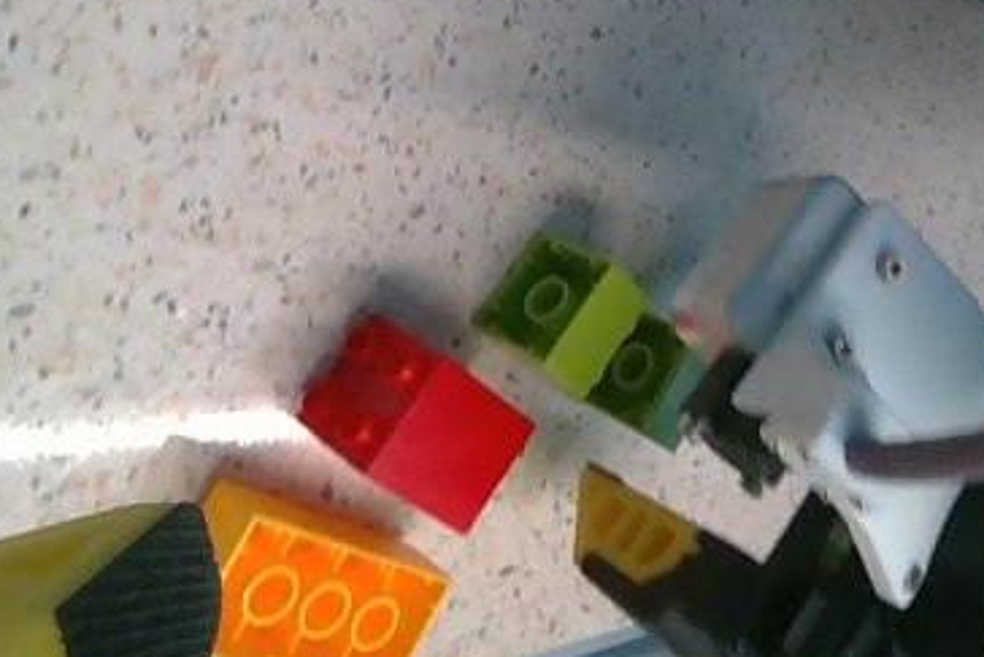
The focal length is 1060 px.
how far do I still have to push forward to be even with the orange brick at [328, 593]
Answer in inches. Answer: 4
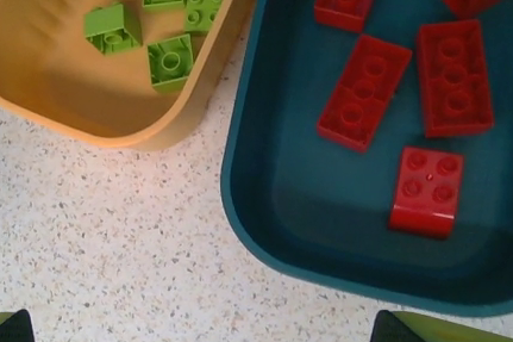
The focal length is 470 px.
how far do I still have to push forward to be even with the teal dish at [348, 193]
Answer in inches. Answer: 7
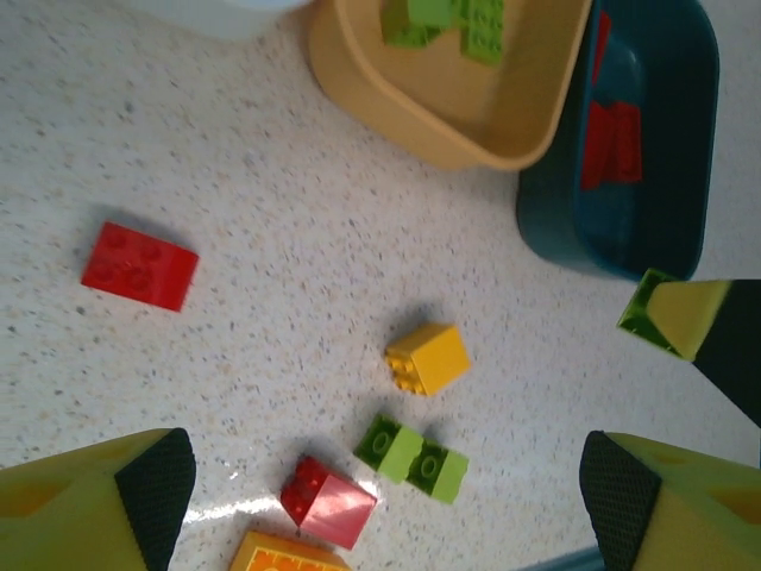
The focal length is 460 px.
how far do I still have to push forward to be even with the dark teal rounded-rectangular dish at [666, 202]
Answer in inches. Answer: 13
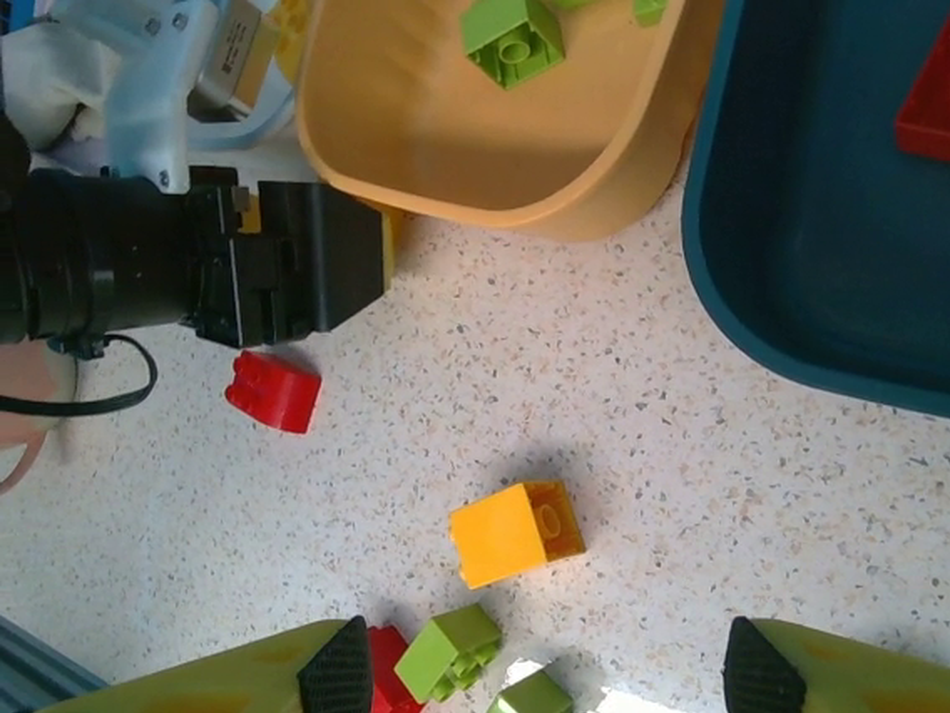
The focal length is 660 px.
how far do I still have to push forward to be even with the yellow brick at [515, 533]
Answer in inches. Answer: 5
